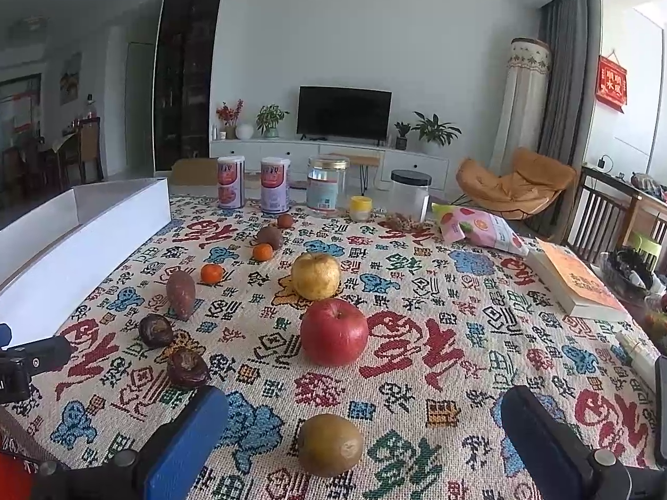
the red apple at 333,331 est. width: 6.4 centimeters.
farther from camera (the snack bag at 479,228 vs the book at 579,284): The snack bag.
real distance the snack bag at 479,228 to the red apple at 333,331: 44.1 centimeters.
nearer to lens (the brownish-green fruit at 330,444 / the yellow pear at 314,276): The brownish-green fruit.
